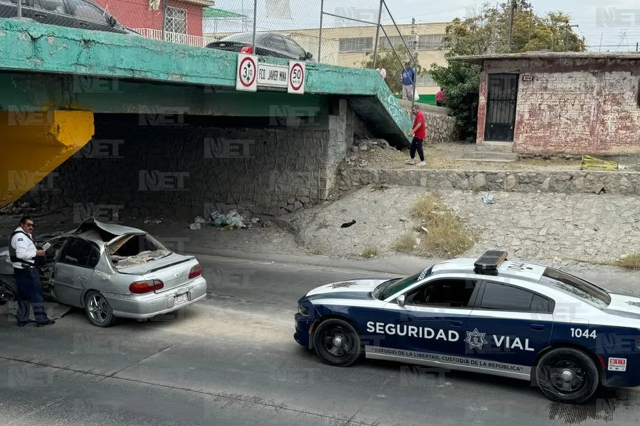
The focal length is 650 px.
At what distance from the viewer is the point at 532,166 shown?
19.2 m

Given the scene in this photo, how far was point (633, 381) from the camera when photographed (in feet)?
22.7

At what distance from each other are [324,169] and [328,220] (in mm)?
1769

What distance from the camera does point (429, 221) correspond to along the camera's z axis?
16.0m

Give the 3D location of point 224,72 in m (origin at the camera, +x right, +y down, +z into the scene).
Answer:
(-1.77, -2.59, 12.01)

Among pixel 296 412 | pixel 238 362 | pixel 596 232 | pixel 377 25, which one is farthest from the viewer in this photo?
pixel 377 25

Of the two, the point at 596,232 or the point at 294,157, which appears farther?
the point at 294,157

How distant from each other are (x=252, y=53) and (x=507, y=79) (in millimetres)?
12104

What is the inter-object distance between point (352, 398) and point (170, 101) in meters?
7.76

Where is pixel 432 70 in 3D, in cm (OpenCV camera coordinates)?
(484, -612, 2825)

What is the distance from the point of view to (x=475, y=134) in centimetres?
2638

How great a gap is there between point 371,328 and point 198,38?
7.19 m

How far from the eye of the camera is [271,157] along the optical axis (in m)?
18.9

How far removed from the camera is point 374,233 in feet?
53.0

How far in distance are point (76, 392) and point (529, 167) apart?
14.3 metres

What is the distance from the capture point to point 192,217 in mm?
19492

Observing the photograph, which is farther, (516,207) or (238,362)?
(516,207)

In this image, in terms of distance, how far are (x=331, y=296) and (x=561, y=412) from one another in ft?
9.78

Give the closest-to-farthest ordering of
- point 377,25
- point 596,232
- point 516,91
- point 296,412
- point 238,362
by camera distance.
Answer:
point 296,412 < point 238,362 < point 596,232 < point 377,25 < point 516,91

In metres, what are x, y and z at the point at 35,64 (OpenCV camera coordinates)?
(-3.71, -1.94, 8.45)

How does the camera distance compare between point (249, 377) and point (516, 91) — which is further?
point (516, 91)

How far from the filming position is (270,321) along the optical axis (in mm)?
10352

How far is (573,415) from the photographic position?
6.96 m
